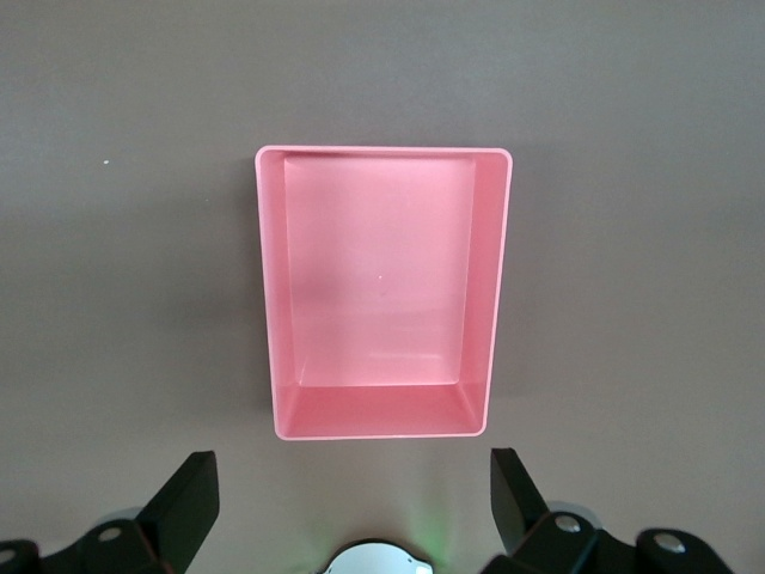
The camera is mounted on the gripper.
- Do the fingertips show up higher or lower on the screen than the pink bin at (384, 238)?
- lower
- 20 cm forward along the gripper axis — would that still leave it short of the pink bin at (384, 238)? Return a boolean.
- true
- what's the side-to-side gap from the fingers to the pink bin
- right: 1.3 cm
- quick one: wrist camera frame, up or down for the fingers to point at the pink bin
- up
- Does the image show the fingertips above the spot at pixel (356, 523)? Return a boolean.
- true
